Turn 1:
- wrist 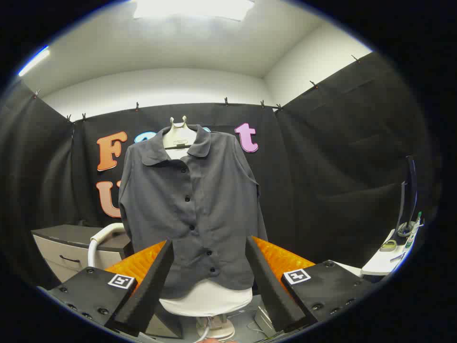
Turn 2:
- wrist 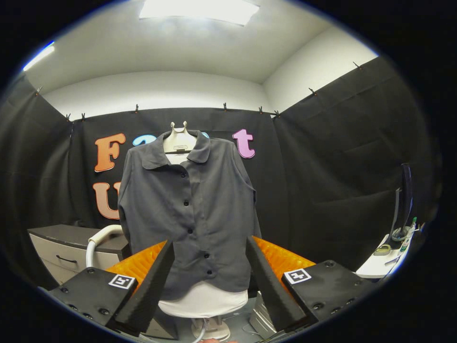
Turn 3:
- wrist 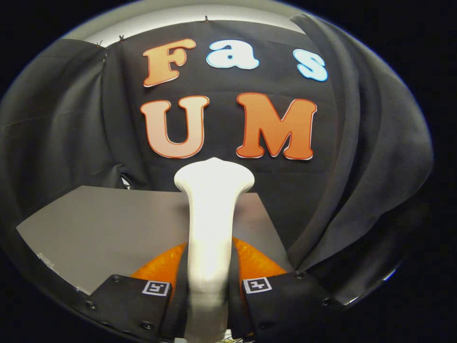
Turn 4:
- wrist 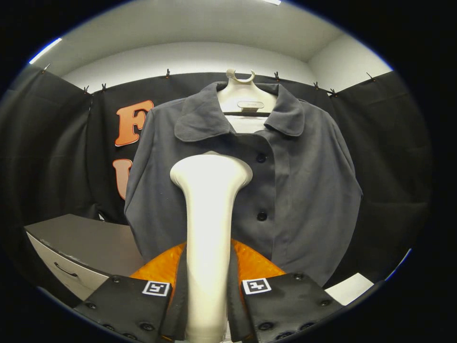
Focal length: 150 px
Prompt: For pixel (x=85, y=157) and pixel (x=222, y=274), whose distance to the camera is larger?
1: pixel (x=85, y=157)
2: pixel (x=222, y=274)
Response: 1

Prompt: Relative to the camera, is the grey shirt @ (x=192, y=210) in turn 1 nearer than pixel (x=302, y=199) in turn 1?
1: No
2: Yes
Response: 2

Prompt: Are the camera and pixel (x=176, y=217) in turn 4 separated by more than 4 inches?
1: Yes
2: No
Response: 1

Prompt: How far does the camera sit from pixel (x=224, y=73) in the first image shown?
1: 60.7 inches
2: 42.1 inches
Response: 1

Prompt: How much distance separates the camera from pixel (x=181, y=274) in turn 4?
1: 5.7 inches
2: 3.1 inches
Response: 2

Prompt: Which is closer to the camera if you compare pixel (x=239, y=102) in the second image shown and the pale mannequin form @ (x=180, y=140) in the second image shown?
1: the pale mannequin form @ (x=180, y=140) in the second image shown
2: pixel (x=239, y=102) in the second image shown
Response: 1

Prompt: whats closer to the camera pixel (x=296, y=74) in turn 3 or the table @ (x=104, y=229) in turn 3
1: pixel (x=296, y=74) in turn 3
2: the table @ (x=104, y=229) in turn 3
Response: 2

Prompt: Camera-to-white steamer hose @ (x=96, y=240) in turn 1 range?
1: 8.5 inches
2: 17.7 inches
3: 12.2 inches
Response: 3

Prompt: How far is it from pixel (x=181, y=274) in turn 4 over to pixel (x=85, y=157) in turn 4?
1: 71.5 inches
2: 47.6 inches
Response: 2

